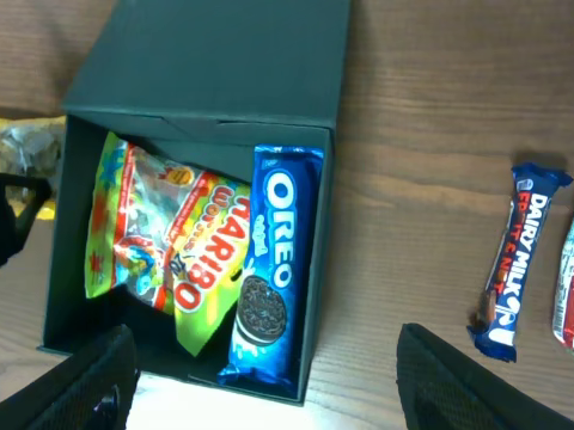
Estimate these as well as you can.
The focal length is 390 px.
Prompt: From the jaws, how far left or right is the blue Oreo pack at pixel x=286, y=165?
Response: right by 1.8 cm

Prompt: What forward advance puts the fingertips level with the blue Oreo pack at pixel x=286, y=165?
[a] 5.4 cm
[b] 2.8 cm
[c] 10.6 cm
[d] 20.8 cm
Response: [d] 20.8 cm

